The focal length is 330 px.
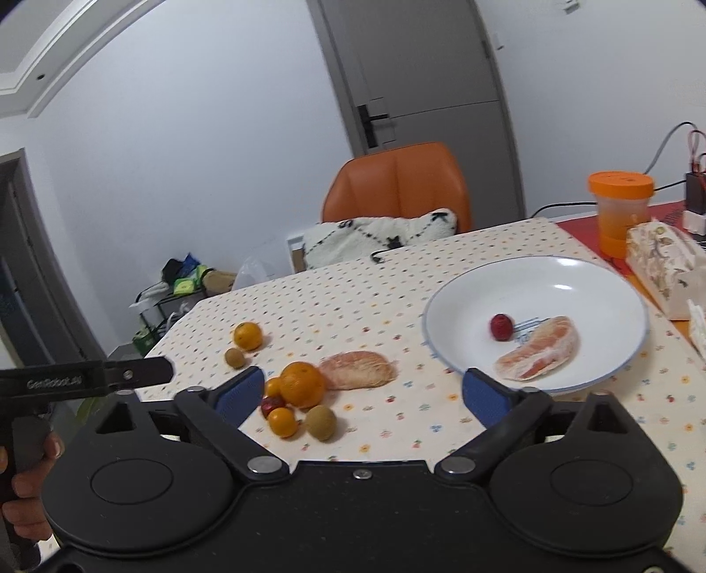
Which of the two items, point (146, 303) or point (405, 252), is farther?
point (146, 303)

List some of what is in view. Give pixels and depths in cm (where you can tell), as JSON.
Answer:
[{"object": "orange-lidded cup", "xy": [620, 211], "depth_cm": 30.3}, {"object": "tissue pack", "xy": [662, 260]}, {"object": "red fruit", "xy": [501, 327], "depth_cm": 26.4}, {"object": "white plate", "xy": [573, 282], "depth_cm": 28.1}]

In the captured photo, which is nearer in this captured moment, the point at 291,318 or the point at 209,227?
the point at 291,318

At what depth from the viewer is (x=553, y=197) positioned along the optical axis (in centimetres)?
124.1

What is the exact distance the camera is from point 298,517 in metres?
0.043

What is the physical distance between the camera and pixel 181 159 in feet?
5.116

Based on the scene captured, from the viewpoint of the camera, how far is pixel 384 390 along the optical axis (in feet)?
0.872

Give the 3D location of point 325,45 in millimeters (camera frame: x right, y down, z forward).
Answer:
(-183, -1216, 1294)

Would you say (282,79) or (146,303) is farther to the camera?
(146,303)

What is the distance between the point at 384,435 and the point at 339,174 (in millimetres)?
909

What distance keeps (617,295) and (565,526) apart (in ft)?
0.913

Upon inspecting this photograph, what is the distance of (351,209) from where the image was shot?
971mm

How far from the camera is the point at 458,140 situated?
1491 millimetres

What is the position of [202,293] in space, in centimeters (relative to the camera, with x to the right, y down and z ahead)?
(-90.5, 1.3, 171.5)

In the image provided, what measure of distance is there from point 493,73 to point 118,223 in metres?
2.416

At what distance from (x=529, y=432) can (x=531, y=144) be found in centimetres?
160.1

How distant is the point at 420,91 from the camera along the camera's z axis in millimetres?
1392

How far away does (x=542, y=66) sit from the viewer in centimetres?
90.8
